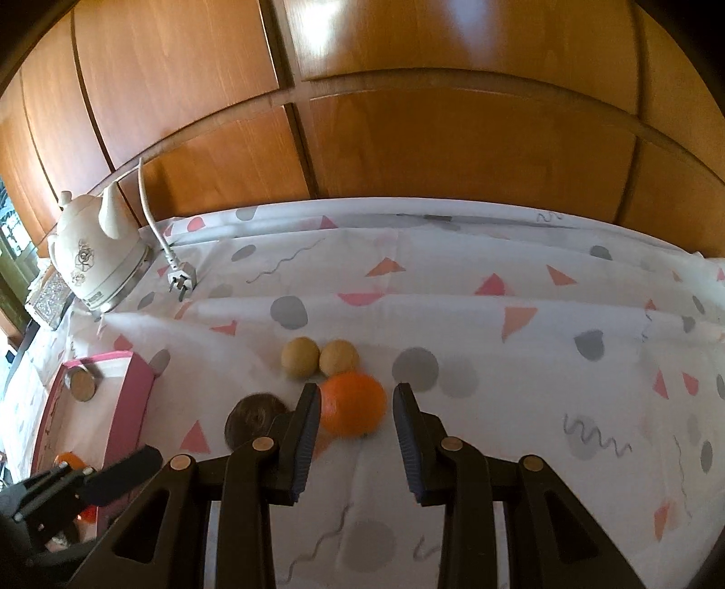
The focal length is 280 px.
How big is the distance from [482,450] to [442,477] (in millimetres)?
89

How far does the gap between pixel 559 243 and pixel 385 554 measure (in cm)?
30.4

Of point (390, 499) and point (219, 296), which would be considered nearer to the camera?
point (390, 499)

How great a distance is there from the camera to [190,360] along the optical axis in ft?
0.655

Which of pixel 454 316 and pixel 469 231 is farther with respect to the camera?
pixel 469 231

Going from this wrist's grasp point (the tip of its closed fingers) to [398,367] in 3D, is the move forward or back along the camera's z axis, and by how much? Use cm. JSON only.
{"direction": "forward", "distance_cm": 5.0}

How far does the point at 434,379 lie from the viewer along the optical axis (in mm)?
170

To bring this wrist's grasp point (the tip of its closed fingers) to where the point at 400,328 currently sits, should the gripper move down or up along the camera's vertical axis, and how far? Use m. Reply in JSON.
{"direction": "up", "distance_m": 0.028}

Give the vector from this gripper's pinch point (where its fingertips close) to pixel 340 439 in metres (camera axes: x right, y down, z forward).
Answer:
(-0.011, 0.037, 0.025)

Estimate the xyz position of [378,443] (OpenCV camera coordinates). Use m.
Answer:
(0.013, 0.074, 0.150)

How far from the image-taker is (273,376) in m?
0.185

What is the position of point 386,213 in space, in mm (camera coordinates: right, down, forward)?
(33, -110, 284)

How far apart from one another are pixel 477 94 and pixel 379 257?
0.632ft

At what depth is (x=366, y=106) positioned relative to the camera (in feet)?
0.719

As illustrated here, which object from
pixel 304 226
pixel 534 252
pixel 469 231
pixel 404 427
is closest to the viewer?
pixel 404 427

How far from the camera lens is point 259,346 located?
0.657 feet

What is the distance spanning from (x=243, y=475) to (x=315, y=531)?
9.4cm

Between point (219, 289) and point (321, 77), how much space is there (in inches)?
9.54

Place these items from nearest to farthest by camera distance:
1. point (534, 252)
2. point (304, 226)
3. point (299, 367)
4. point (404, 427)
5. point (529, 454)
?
point (404, 427)
point (529, 454)
point (299, 367)
point (534, 252)
point (304, 226)

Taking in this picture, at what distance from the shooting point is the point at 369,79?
196mm

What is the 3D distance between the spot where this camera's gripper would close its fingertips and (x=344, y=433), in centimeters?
3.1

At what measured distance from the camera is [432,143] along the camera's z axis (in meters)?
0.234

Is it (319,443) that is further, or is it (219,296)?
(219,296)

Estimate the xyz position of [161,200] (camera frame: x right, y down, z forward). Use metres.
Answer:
(-0.316, -0.188, 0.344)

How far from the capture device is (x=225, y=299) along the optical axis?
0.230 metres

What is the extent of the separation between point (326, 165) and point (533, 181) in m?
0.230

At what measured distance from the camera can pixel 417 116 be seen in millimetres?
216
